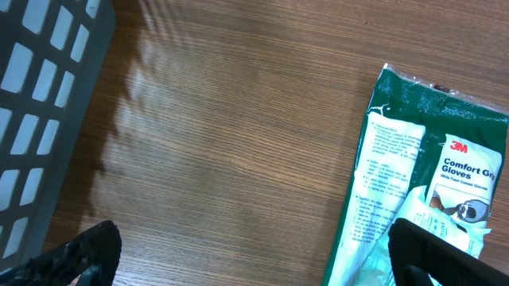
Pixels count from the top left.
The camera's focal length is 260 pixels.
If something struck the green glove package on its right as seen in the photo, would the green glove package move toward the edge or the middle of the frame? the middle
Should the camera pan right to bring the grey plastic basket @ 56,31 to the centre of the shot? no
